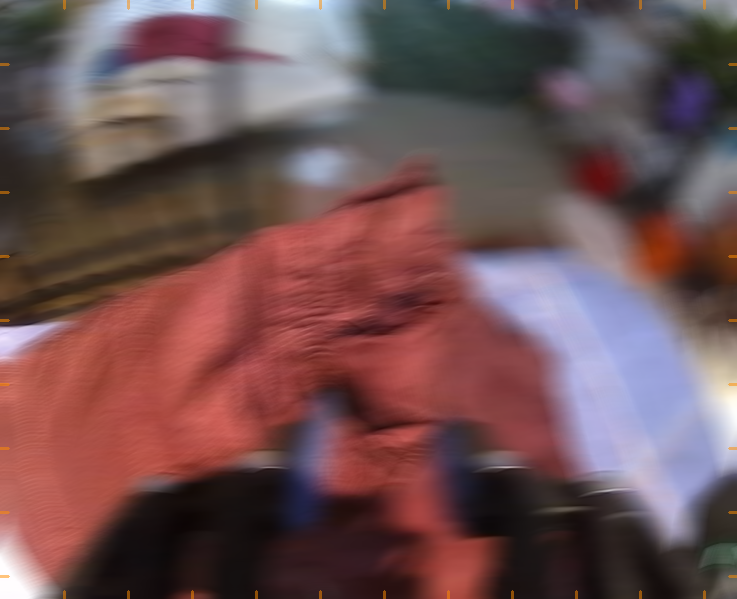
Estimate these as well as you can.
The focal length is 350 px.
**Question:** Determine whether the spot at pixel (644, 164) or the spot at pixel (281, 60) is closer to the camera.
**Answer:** spot at pixel (281, 60)

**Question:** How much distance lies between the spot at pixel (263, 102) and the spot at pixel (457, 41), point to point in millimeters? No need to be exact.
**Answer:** 1493

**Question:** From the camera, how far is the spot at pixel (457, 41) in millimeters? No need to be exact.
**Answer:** 1778

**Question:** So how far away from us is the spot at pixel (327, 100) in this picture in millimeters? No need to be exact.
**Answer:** 1164

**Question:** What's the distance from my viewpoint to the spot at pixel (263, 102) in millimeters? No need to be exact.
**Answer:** 1103

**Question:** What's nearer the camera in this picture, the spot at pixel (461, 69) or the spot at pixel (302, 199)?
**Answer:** spot at pixel (302, 199)

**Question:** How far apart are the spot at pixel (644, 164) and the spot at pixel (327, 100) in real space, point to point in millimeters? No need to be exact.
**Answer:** 1647

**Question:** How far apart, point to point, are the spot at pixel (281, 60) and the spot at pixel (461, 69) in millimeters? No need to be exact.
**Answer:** 1408

